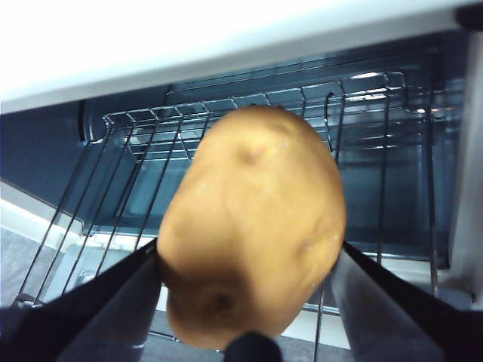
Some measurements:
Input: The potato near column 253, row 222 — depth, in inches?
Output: 3.8 in
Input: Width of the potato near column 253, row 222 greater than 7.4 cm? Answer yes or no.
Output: no
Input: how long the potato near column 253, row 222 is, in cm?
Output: 7.9 cm
